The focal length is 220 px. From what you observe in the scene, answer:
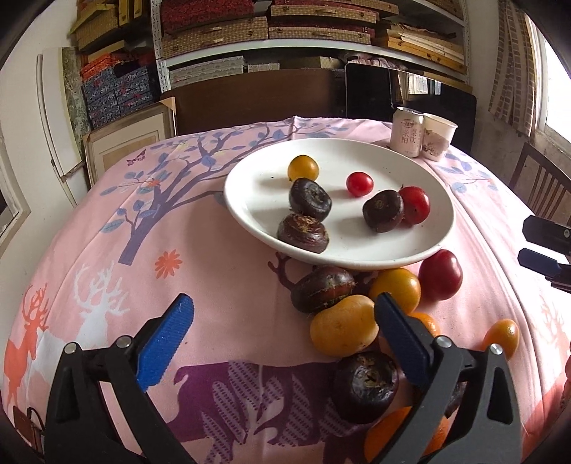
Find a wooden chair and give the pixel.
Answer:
(542, 182)

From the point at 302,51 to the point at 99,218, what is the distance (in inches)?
46.89

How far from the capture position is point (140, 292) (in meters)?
0.164

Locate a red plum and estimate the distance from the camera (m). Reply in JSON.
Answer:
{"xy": [440, 275], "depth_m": 0.129}

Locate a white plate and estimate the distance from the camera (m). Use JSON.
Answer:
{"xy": [439, 205], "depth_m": 0.198}

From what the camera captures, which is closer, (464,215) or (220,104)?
(464,215)

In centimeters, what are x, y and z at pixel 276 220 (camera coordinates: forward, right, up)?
(21.6, -0.6, 1.4)

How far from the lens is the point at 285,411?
0.328 ft

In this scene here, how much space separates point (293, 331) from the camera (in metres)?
0.140

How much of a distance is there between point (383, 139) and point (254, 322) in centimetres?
43.5

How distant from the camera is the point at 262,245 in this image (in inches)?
7.84

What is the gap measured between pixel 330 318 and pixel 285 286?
6.0 cm

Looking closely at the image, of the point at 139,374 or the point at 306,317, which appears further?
the point at 306,317

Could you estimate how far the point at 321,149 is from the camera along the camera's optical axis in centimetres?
31.1

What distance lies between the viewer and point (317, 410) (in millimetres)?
99

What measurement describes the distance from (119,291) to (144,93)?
1.242m

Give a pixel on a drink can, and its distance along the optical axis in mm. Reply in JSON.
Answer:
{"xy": [407, 132], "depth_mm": 316}

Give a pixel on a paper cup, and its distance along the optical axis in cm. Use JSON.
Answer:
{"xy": [438, 136], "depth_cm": 30.0}

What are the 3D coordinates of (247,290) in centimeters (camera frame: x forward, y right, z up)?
(16.6, -2.7, -4.3)

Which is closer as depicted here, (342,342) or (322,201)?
(342,342)

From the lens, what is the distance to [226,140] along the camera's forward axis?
418 millimetres

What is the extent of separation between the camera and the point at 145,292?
0.165m

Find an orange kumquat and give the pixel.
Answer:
(501,338)
